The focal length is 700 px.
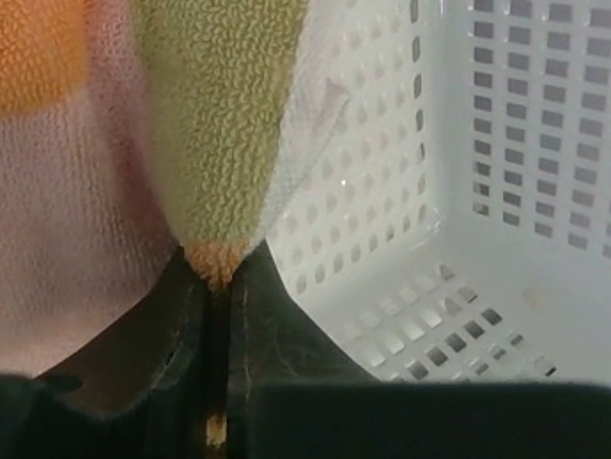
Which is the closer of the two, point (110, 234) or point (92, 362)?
point (92, 362)

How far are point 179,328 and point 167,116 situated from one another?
5.1 cm

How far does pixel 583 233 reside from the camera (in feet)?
0.919

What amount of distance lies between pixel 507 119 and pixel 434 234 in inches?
2.65

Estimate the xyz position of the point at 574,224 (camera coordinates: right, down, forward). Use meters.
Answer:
(0.104, -0.003, 0.281)

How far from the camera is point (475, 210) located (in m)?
0.309

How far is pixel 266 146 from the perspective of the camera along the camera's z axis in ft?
0.408

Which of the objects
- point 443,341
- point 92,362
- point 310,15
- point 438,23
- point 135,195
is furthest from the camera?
point 443,341

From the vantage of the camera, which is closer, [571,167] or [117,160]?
[117,160]

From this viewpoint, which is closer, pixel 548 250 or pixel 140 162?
pixel 140 162

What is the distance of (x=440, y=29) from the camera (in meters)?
0.265

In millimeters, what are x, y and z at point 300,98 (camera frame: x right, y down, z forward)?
(-1, -24, 127)

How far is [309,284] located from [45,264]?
0.146 meters

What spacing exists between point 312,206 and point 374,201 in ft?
0.109

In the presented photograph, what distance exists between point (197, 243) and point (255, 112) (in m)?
0.026

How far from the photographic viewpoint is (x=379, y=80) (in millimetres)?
262

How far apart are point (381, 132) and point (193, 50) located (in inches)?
6.21

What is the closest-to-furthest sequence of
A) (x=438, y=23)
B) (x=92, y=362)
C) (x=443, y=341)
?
(x=92, y=362)
(x=438, y=23)
(x=443, y=341)

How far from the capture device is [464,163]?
0.299m

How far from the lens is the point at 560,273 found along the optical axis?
29.5cm

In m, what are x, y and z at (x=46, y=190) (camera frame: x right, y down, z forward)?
(-0.057, -0.009, 0.150)

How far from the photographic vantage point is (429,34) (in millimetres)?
265

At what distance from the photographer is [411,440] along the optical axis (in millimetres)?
34
